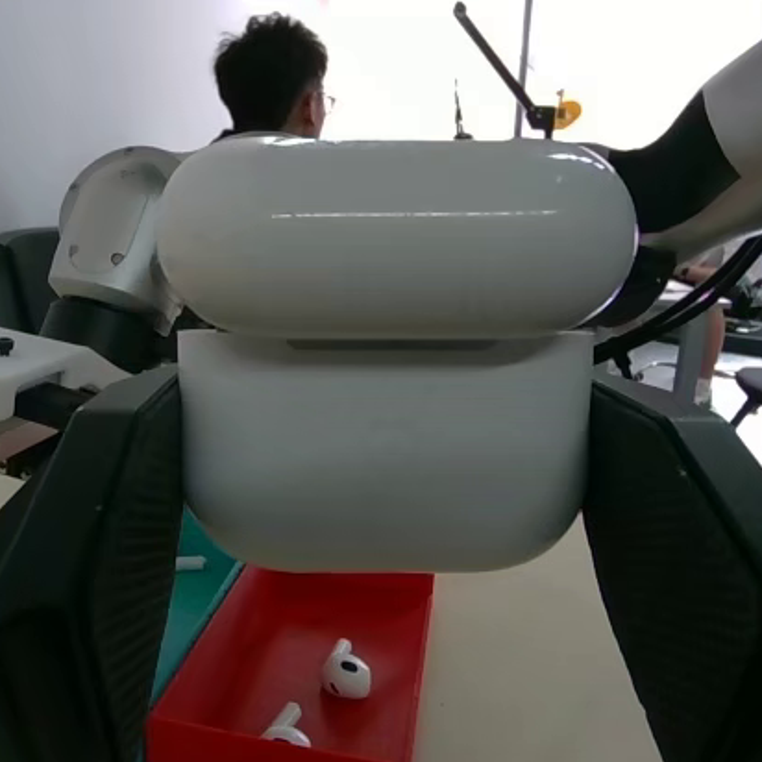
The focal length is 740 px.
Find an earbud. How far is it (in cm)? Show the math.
Location: (344, 674)
Edge pixels: (322, 668), (368, 668)
Size in the image = 368 - 322 = 46 px
True size ~ 1.8 cm
Depth = focal length * true size / size in the image = 740 * 1.8 / 46 = 29.0 cm
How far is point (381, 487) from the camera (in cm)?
8.6
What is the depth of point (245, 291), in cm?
7.8
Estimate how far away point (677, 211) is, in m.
0.323
